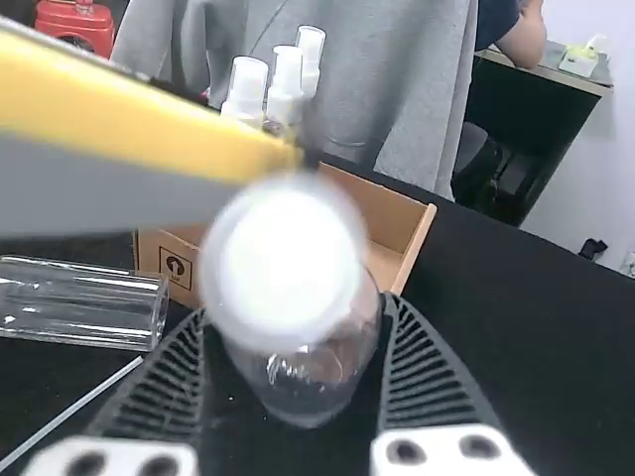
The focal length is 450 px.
- How far away does pixel (x=260, y=290) sit from the point where this was shot?
- roughly 9.7 centimeters
- Say the depth of pixel (x=567, y=29).
- roughly 168.8 centimeters
- Distance of pixel (x=136, y=178) from the lens?
- roughly 11.0 centimeters
- How far is pixel (x=180, y=52) from me, looking through this camera?
- roughly 77.2 centimeters
- From the camera, how far is pixel (x=529, y=329)?
- roughly 32.6 centimeters
- What distance separates pixel (x=339, y=282) from the camera?
- roughly 9.7 centimeters
